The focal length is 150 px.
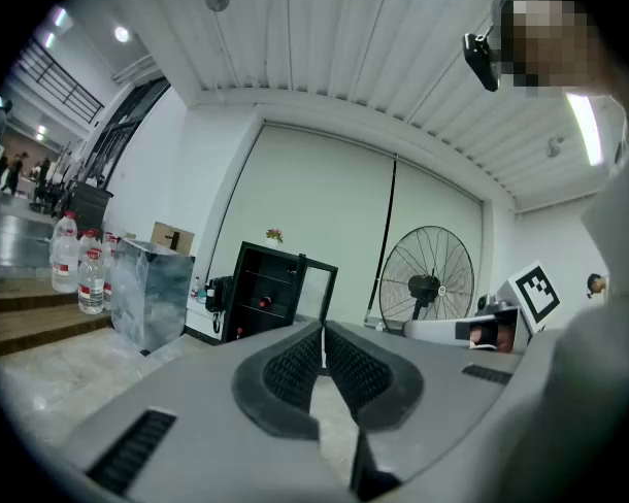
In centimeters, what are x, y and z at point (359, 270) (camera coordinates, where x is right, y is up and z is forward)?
(46.1, -19.8, 155.7)

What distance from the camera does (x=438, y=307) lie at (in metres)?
0.783

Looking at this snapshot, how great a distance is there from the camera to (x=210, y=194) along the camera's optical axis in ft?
4.366

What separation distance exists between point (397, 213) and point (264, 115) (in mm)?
2071

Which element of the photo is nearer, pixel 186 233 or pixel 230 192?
pixel 186 233

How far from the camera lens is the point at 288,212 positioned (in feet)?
5.129

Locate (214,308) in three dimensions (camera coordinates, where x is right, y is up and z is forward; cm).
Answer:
(-87.8, -50.9, 120.7)

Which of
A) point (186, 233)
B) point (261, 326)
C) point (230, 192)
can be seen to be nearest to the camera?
point (261, 326)

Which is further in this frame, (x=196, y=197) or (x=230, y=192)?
(x=230, y=192)

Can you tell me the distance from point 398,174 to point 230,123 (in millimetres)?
2150

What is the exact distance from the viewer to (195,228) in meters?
1.300

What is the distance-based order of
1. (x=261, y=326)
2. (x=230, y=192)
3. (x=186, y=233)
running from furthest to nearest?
(x=230, y=192) → (x=186, y=233) → (x=261, y=326)

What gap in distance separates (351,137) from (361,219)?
1.089 m

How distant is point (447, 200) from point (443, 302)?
66.47 inches

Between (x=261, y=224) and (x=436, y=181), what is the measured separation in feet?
7.662

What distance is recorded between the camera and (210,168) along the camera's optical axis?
1.348m

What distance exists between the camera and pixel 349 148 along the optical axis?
5.434 ft

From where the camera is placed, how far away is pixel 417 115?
125.1 cm

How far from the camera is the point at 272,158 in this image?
5.261ft

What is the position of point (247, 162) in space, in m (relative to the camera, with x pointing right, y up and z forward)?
(-0.786, 1.042, 1.594)

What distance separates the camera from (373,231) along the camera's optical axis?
159.1 centimetres

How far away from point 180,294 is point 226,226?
814 millimetres

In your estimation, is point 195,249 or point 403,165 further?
point 403,165
